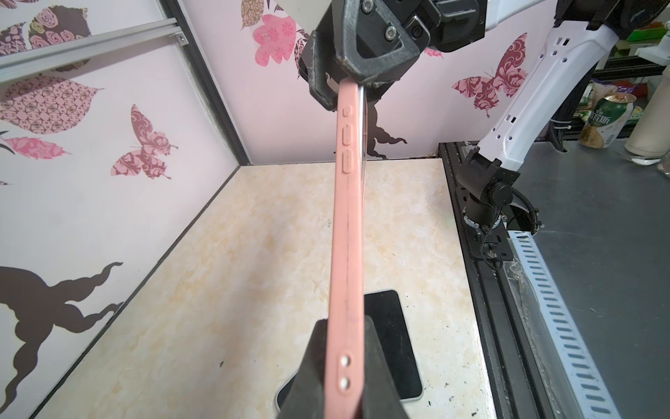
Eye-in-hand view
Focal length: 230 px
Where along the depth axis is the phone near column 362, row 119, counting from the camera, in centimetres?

10.6

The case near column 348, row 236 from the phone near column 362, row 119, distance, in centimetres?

5.5

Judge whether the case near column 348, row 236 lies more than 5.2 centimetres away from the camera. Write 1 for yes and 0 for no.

1

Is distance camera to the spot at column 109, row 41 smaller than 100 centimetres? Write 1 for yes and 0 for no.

1

